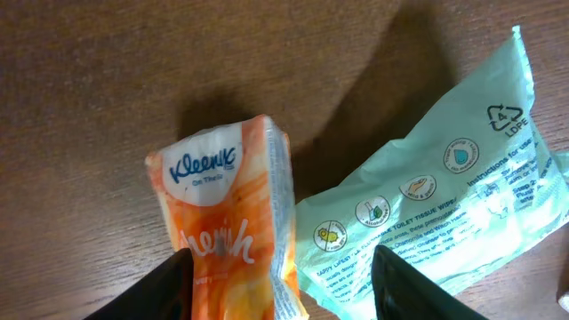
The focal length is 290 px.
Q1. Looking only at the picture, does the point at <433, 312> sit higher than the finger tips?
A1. no

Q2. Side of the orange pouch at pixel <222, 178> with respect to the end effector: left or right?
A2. left

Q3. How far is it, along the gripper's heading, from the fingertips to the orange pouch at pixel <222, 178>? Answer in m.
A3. 0.016

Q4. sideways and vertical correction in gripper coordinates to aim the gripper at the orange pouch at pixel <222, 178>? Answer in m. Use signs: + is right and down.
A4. -0.021, -0.023

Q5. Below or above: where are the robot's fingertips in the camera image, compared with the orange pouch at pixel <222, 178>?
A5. below

